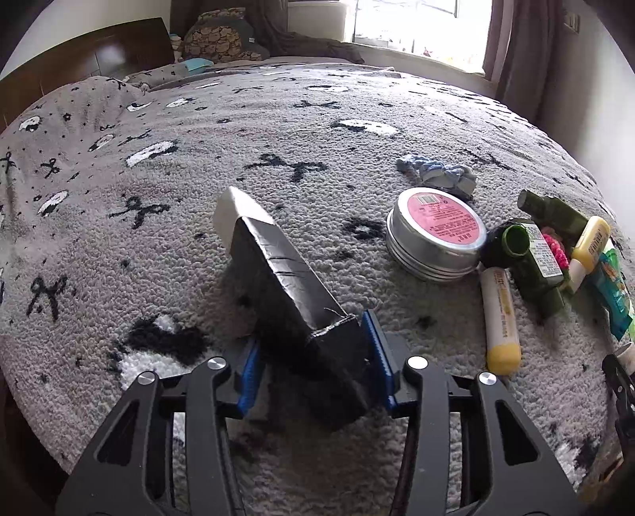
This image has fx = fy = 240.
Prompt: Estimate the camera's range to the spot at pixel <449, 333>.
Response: roughly 11.5 centimeters

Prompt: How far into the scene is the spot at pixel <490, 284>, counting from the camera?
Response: roughly 12.1 centimeters

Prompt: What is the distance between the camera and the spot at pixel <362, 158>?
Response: roughly 24.1 centimeters

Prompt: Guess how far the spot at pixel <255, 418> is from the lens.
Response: roughly 8.8 centimeters

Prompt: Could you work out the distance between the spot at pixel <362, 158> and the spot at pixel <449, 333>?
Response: roughly 19.4 centimeters

